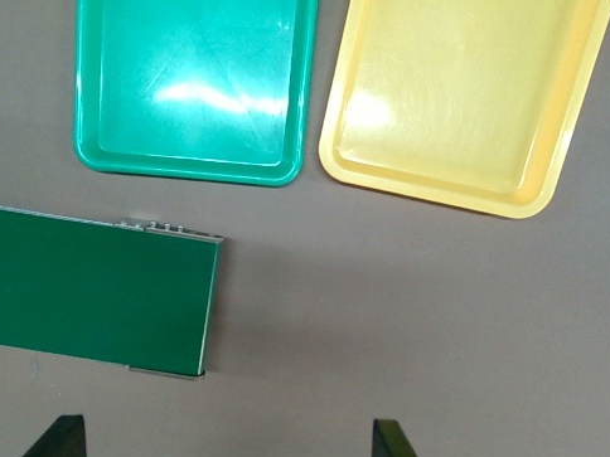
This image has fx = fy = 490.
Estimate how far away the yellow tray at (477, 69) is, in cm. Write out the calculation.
Real size ~ 26.5 cm
Edges: (343, 35), (586, 88)
Size in pixels = sqrt((586 - 343)**2 + (88 - 35)**2) = 249 px
Depth = focal length * real size / size in pixels = 490 * 26.5 / 249 = 52.1 cm
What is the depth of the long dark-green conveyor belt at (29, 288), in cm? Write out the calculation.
Real size ~ 14.9 cm
Edges: (21, 347), (41, 214)
Size in pixels = sqrt((41 - 21)**2 + (347 - 214)**2) = 134 px
Depth = focal length * real size / size in pixels = 490 * 14.9 / 134 = 54.5 cm
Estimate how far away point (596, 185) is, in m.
0.554
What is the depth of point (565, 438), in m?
0.613
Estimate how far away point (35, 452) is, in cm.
12.5
